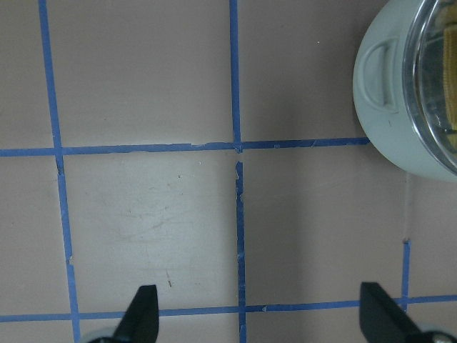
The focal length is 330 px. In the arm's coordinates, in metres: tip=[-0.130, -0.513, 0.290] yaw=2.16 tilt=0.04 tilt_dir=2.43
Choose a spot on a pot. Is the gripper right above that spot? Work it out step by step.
Pot: pixel (390, 108)
Going straight down, the gripper lands at: (232, 192)
Offset right in the image: about 0.152 m
Offset up in the image: about 0.100 m
Image right, in the arm's axes = (cos(yaw), sin(yaw)) = (cos(2.16), sin(2.16)) = (-0.556, 0.831)
Image up, in the arm's axes = (-sin(yaw), cos(yaw)) = (-0.831, -0.556)
Move = offset right * image right + offset up * image up = 0.152 * (-0.556, 0.831) + 0.100 * (-0.831, -0.556) = (-0.168, 0.071) m
Goal = tip + move = (-0.130, -0.513) + (-0.168, 0.071) = (-0.298, -0.442) m
Distance to move = sqrt((-0.168)^2 + 0.071^2) = 0.182 m
Lined up (within 0.02 m)? 0.182 >= 0.02, so no
